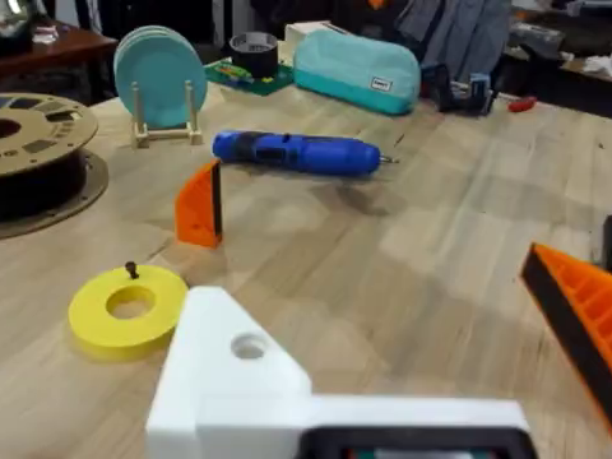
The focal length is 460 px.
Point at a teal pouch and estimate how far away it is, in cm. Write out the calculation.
Position in the image: (358, 69)
Opposite edges: (294, 55), (418, 85)
Size in pixels = sqrt((418 - 294)^2 + (85 - 55)^2) = 128 px
Real size ≈ 22.5 cm
Depth = focal length * real size / size in pixels = 460 * 22.5 / 128 = 80.9 cm
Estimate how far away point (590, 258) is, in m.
0.482
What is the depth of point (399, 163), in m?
0.621
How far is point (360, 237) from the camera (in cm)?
48.0
